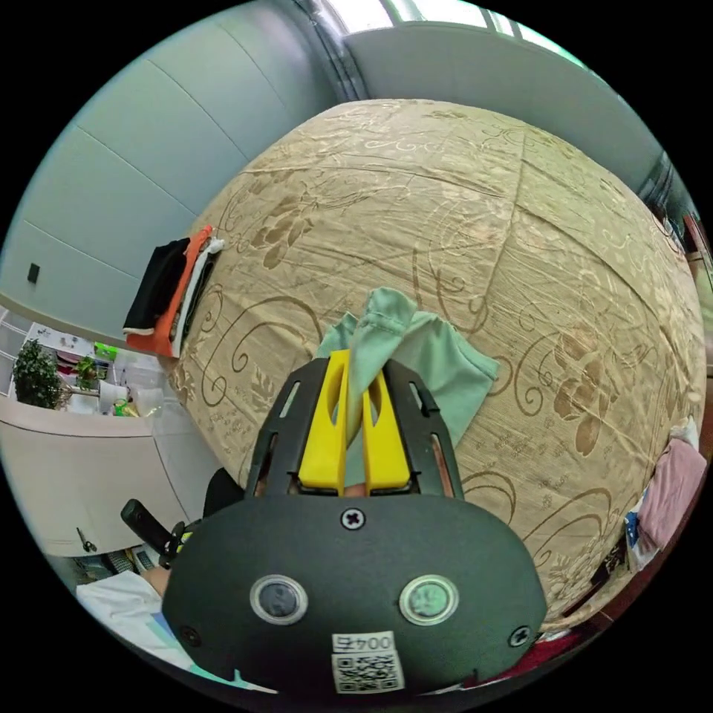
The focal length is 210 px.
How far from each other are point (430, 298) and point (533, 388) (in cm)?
24.4

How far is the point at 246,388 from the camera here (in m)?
0.414

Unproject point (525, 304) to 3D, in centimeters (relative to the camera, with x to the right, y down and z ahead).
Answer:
(30.8, -10.7, 30.1)

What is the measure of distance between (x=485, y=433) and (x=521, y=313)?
0.223 meters

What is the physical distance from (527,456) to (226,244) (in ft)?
3.160

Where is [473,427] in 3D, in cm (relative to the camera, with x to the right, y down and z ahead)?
(18.4, 10.4, 29.4)

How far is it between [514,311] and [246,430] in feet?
1.903

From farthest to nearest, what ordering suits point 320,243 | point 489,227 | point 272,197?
point 272,197, point 320,243, point 489,227

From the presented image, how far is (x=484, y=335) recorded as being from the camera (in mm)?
315

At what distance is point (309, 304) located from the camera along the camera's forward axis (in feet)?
1.350

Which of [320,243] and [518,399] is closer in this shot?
[518,399]

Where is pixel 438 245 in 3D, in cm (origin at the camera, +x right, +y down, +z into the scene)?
(16.0, -23.4, 36.0)

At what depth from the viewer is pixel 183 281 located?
46.8 cm

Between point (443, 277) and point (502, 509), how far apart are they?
1.417ft

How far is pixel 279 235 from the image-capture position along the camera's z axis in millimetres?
478

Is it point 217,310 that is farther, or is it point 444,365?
point 217,310

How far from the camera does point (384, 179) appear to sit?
0.427m

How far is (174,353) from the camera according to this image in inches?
19.34

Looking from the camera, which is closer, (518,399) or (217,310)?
(518,399)

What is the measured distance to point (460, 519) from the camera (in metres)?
0.044

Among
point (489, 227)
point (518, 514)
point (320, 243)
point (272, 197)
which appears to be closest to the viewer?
point (518, 514)

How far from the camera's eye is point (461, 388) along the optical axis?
0.306 m

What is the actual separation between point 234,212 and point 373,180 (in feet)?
1.771
